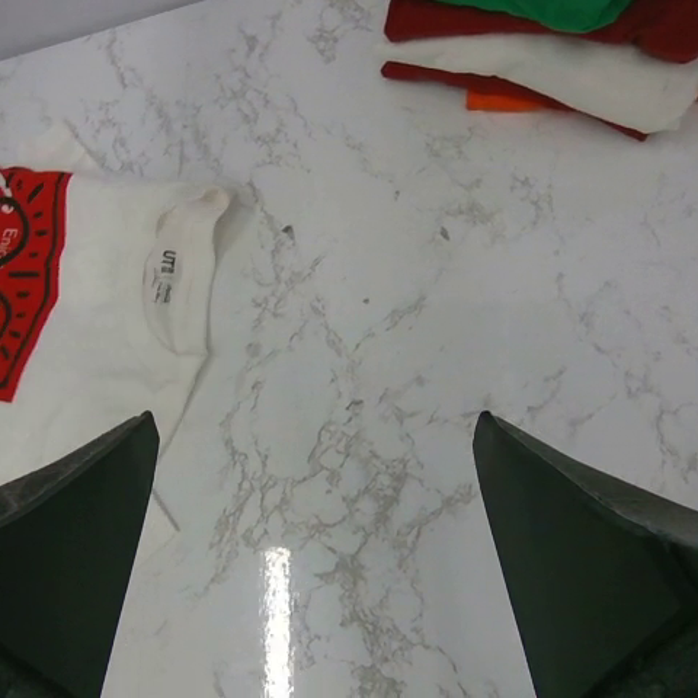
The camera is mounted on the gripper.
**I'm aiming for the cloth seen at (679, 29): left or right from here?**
right

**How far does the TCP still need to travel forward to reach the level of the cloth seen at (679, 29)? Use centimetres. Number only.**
29.1

